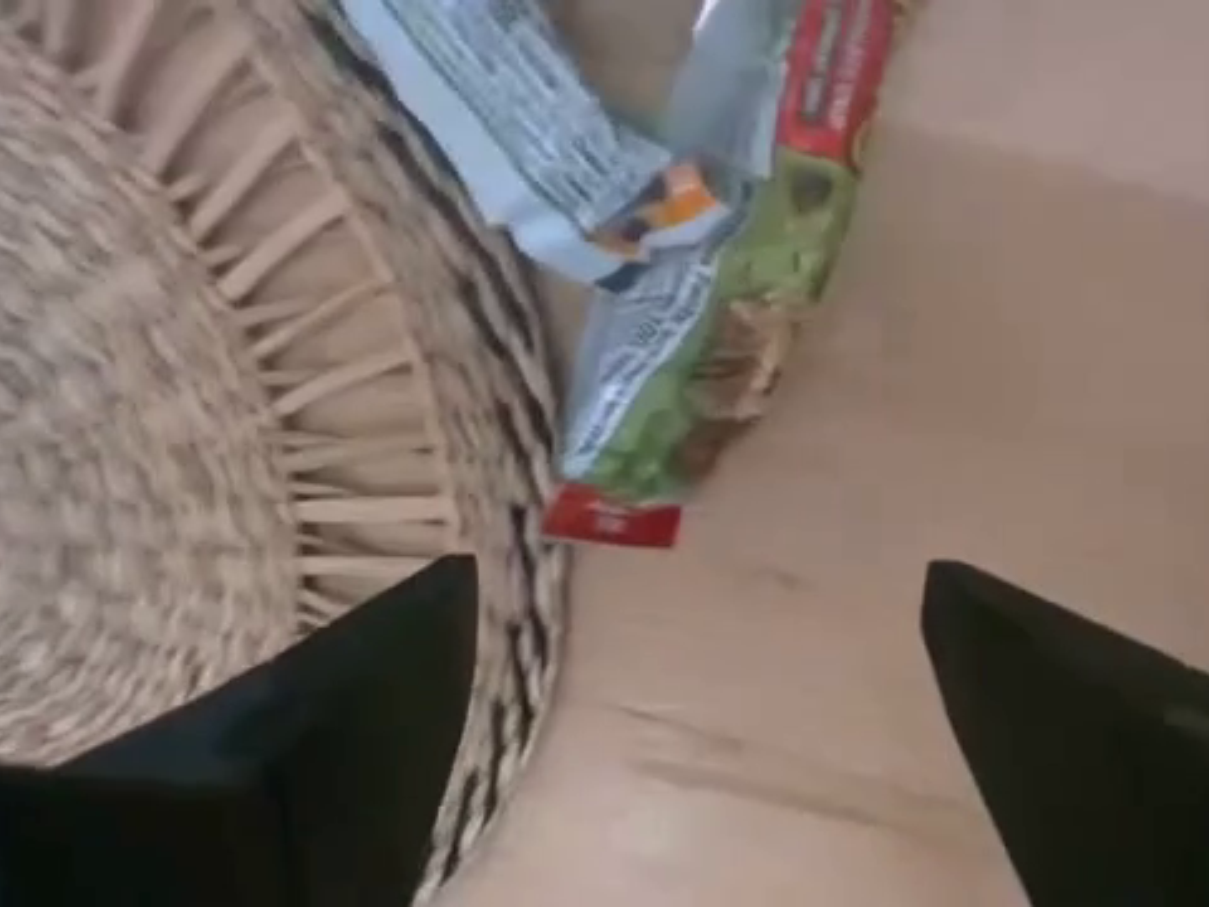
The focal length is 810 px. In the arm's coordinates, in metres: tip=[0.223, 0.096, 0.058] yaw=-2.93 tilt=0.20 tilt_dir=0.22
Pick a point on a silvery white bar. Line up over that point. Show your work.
Silvery white bar: pixel (505, 114)
Where the gripper would land: (753, 437)
Gap right in the image ≈ -0.039 m
Gap up in the image ≈ 0.061 m
Image right, in the arm's axes = (cos(yaw), sin(yaw)) = (cos(-2.93), sin(-2.93)) = (-0.978, -0.210)
Image up, in the arm's axes = (-sin(yaw), cos(yaw)) = (0.210, -0.978)
Move = gap right × image right + gap up × image up = -0.039 × (-0.978, -0.210) + 0.061 × (0.210, -0.978) = (0.051, -0.051) m
Goal = tip + move = (0.223, 0.096) + (0.051, -0.051) = (0.274, 0.045) m
Length of the move = √(0.051² + (-0.051)²) = 0.072 m
Lined up before moving (within 0.02 m)? 0.072 ≥ 0.02, so no
